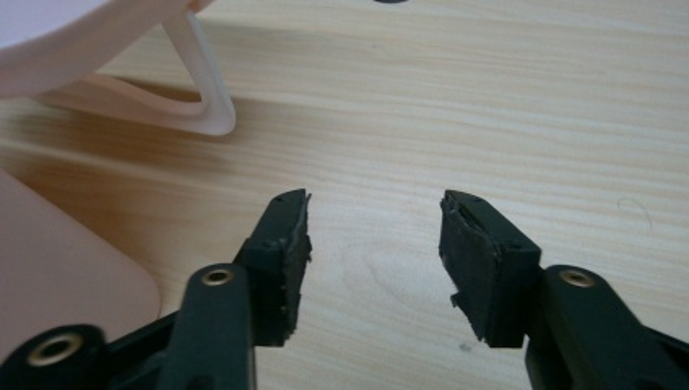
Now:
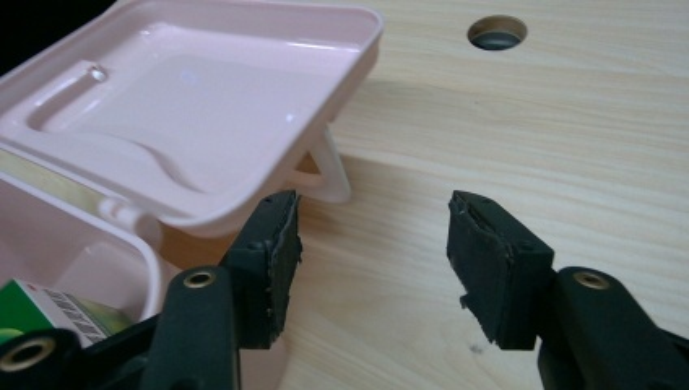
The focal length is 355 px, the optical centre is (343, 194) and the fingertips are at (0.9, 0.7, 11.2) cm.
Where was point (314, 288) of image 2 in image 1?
[197, 229]
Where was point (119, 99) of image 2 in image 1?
out of view
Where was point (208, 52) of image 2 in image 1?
out of view
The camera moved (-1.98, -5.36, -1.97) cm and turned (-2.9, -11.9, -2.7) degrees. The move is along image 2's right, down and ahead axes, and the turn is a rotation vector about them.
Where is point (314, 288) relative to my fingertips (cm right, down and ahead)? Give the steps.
Same point in image 1: (197, 229)
Lens distortion: small
With the camera's turn undone = (197, 229) rotated by (2.9, 11.9, 2.7) degrees = (277, 205)
Shift in y = 205 - 288 = -83 px
Pixels from centre = 205 - 194 = 11 px
Depth = (focal length · move down - pixels from centre · move ahead) / shift = (355 · (-5.36) - 11 · (-1.97)) / (-83) = (-1902.8 - (-21.67)) / (-83) = -1881.13 / (-83) = 22.7 cm
Right of the camera = (x - centre x) · depth / focal length = (314 - 343) · 22.7 / 355 = -1.9 cm
Down from the camera = (y - centre y) · depth / focal length = (288 - 194) · 22.7 / 355 = 6.0 cm
From the fingertips = (right, down, depth) - fingertips = (-1.9, 6.0, 22.7) - (0.9, 0.7, 11.2) = (-2.8, 5.3, 11.5) cm
Between the fingers? no
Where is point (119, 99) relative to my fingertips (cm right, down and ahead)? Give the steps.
Same point in image 1: out of view, so can't triangulate
Depth by eye ≈ 23.5 cm
Right of the camera ≈ -15.0 cm
Down from the camera ≈ -6.3 cm
From the fingertips = (right, down, depth) - fingertips = (-15.0, -6.3, 23.5) - (0.9, 0.7, 11.2) = (-15.9, -7.0, 12.3) cm
Between the fingers? no
